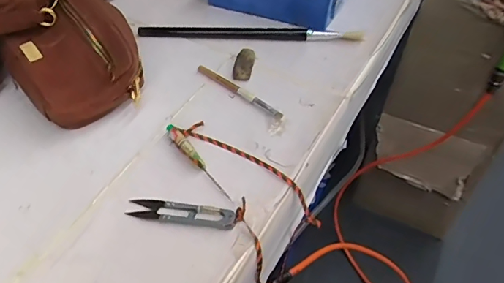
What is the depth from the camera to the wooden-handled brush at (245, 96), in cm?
52.6
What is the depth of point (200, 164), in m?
0.45
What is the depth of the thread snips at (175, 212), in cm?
41.2
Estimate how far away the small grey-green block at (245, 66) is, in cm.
55.6
